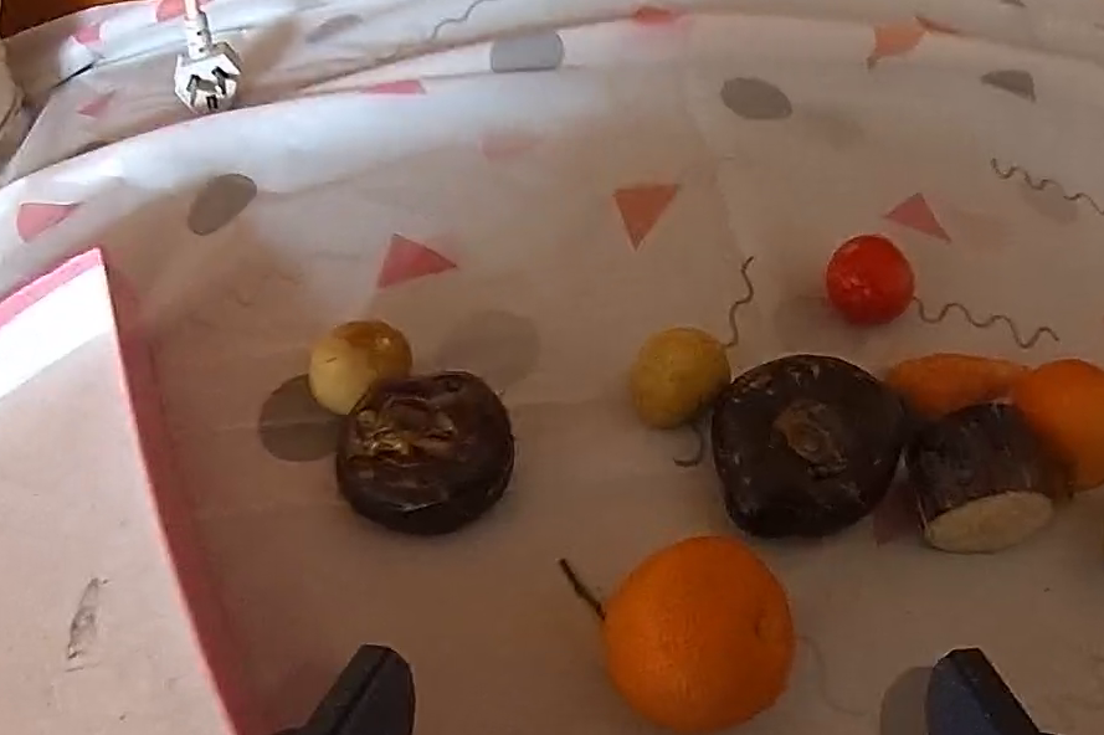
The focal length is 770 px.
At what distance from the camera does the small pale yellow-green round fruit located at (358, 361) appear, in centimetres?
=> About 18.5 cm
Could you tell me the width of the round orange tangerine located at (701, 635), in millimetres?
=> About 41 mm
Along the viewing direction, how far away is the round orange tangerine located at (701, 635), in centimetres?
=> About 14.3 cm
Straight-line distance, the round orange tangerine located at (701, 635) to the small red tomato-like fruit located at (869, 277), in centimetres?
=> About 13.3 cm
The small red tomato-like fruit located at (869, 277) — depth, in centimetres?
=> About 22.6 cm
